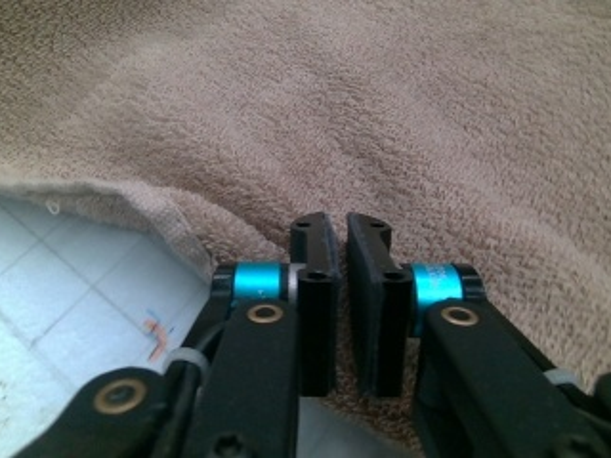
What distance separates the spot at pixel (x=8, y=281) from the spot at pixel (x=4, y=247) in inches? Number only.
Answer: 0.5
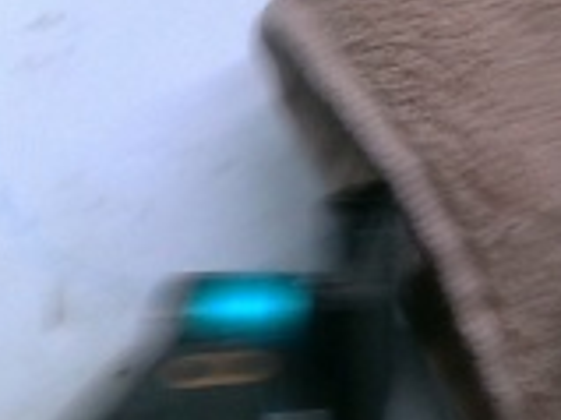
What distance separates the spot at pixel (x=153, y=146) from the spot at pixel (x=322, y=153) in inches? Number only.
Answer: 1.3
